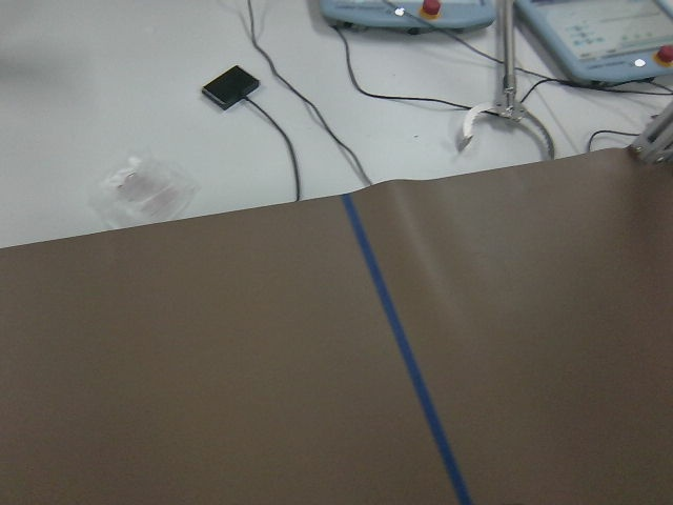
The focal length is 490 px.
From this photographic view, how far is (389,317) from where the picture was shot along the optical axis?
42.7 cm

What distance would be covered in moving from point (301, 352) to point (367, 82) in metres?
0.43

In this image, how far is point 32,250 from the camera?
17.15 inches

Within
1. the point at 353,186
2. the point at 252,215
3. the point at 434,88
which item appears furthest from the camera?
the point at 434,88

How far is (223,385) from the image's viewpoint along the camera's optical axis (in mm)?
398

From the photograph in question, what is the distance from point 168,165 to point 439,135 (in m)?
0.34

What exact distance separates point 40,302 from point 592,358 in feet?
1.57

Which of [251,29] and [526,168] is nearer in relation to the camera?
[526,168]

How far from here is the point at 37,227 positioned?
1.718ft

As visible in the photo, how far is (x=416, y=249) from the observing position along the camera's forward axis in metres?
0.46

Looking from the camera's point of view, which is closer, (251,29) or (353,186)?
(353,186)

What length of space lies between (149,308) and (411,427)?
0.790 ft

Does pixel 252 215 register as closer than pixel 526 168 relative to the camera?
Yes

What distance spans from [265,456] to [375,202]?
0.820 feet

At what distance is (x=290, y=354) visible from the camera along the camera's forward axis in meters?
0.41

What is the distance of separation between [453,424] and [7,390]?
0.36 metres

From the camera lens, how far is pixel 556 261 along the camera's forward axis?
1.512 feet

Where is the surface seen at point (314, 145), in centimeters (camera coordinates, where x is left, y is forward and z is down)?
(2.7, 61.5, -13.7)

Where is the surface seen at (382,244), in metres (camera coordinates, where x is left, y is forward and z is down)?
(-0.043, 0.458, -0.009)

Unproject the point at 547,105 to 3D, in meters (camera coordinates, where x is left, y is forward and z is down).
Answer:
(-0.293, 0.678, -0.207)

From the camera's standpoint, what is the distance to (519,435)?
0.39m

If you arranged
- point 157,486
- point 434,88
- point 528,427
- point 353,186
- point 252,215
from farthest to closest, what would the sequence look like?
point 434,88, point 353,186, point 252,215, point 528,427, point 157,486

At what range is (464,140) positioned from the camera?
622 mm
